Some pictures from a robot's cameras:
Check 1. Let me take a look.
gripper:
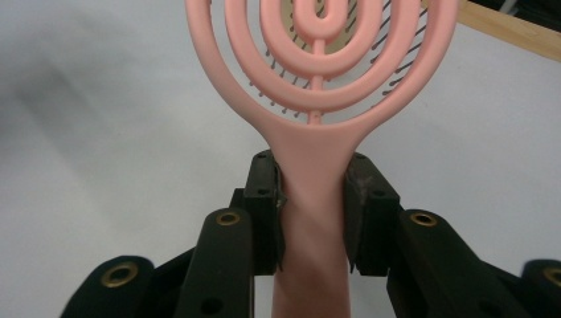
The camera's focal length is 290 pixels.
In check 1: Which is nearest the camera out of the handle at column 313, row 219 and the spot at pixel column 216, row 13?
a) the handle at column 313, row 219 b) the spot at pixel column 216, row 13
a)
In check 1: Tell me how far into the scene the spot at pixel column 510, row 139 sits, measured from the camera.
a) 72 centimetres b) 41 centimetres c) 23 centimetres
c)
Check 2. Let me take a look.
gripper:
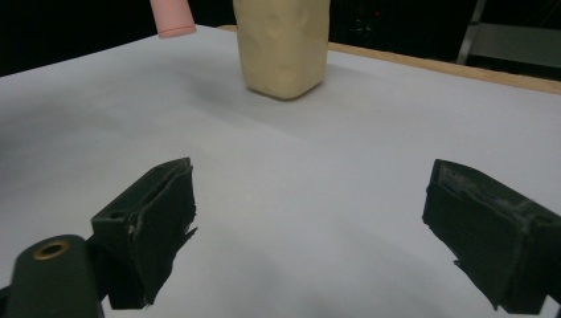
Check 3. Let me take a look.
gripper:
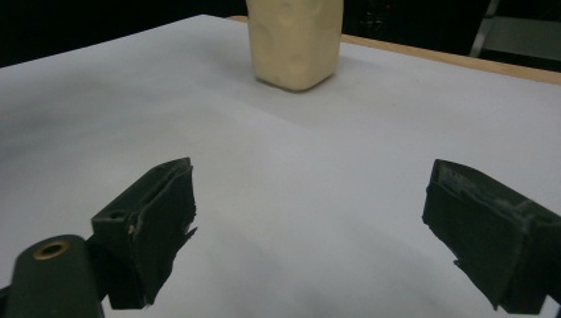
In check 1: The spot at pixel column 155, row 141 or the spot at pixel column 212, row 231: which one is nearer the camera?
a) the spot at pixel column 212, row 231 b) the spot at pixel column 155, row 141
a)
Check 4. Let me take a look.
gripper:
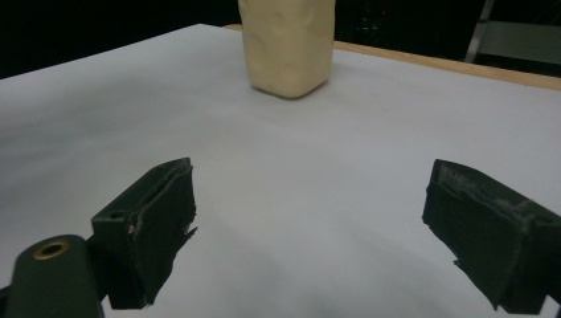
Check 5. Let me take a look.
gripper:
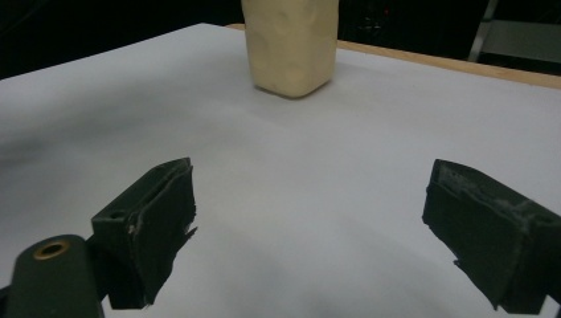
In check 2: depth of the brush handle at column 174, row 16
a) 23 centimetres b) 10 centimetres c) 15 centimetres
a)
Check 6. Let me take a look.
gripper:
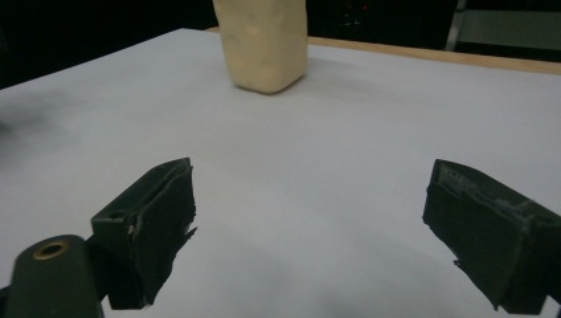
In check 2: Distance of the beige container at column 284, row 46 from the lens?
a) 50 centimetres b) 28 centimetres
b)
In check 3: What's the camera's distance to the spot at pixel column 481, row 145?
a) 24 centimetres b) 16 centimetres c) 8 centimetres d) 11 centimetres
a)
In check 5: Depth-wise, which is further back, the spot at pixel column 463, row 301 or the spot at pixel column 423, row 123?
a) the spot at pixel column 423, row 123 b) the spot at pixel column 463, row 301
a)
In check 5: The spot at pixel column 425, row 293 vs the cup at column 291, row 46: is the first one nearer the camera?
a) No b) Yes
b)
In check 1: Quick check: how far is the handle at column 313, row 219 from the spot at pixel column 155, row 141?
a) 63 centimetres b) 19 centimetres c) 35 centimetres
b)
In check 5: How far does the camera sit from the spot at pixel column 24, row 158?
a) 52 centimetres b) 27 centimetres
b)
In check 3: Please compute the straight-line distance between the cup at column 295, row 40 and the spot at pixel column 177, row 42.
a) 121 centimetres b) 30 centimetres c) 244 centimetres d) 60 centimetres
b)
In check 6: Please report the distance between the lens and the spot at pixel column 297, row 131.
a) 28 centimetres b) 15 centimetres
a)
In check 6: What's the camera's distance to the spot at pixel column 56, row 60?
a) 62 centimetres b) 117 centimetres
a)
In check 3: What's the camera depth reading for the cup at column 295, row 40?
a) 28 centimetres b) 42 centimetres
a)
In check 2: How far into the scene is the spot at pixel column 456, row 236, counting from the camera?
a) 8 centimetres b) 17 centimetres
a)
